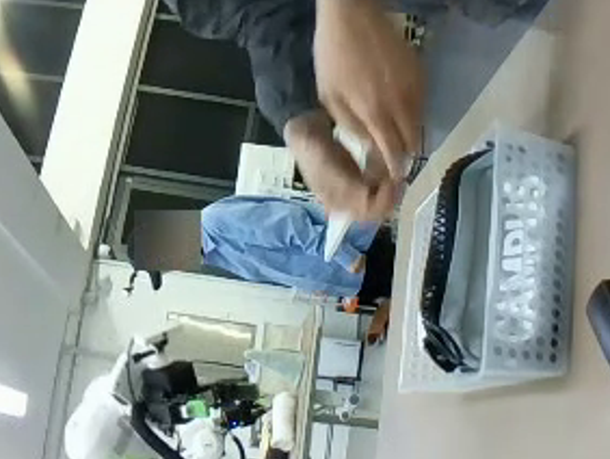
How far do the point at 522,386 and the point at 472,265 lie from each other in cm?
12.8

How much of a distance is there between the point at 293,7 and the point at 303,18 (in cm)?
1.9

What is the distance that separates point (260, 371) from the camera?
2.538 meters

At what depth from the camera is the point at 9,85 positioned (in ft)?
16.976

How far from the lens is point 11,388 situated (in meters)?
4.439

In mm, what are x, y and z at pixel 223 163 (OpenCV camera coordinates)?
(-627, -509, 6022)

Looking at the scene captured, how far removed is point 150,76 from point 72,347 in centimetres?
215.4

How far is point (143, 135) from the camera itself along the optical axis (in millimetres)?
5955

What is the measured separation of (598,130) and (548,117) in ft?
0.401

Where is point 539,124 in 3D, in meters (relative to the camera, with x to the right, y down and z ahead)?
(0.225, -0.101, 0.725)

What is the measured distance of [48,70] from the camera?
5.207 meters

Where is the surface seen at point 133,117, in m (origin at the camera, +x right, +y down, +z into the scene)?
(-1.335, -0.864, 5.948)

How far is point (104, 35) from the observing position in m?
5.277

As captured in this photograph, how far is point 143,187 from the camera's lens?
595.7cm

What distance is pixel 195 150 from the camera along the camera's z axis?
600.2 cm

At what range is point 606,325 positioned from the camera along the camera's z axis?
1.397 feet

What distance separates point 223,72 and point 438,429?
5321 mm
